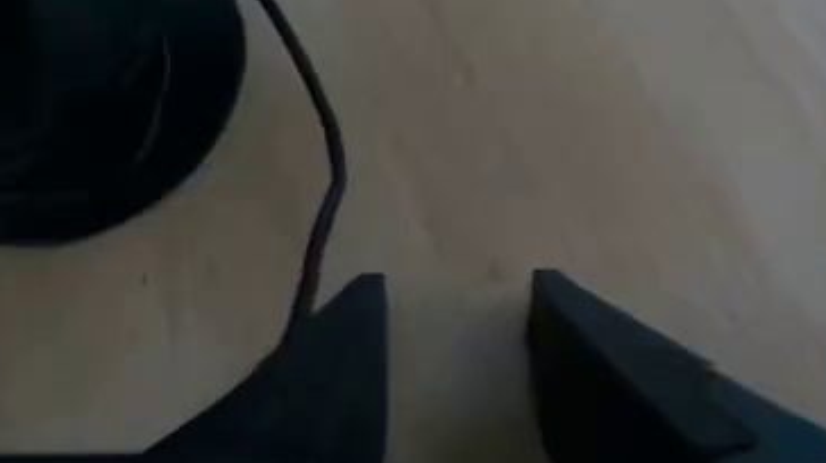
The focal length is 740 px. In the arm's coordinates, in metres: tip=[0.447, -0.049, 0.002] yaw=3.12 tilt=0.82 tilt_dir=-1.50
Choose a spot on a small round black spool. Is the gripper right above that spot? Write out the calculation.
Small round black spool: pixel (130, 37)
Spot straight below the gripper: (458, 302)
Error right in the picture ≈ -0.037 m
Error up in the picture ≈ 0.022 m
Picture right, in the arm's axes = (cos(yaw), sin(yaw)) = (cos(3.12), sin(3.12)) = (-1.000, 0.022)
Picture up, in the arm's axes = (-sin(yaw), cos(yaw)) = (-0.022, -1.000)
Move = error right · picture right + error up · picture up = -0.037 · (-1.000, 0.022) + 0.022 · (-0.022, -1.000) = (0.037, -0.023) m
Target = tip + move = (0.447, -0.049) + (0.037, -0.023) = (0.484, -0.072) m
Distance to move = √(0.037² + (-0.023)²) = 0.044 m
Lined up (within 0.02 m)? 0.044 ≥ 0.02, so no
